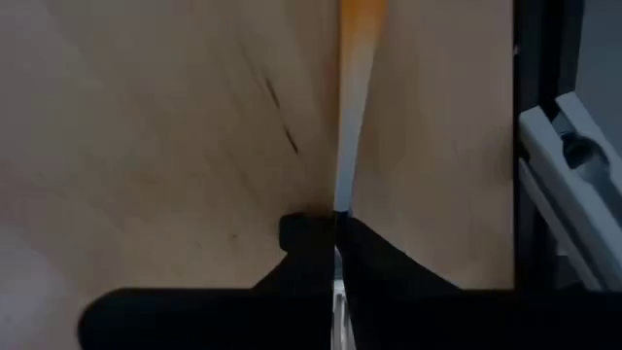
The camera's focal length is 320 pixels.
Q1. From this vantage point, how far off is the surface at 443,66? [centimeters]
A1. About 7.9cm.

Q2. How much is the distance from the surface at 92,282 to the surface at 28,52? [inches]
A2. About 2.5in.

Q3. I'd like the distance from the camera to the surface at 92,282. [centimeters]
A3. About 9.3cm.

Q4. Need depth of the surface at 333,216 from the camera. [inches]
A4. About 3.9in.

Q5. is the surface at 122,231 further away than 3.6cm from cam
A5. Yep.

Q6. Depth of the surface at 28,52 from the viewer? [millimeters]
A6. About 63mm.

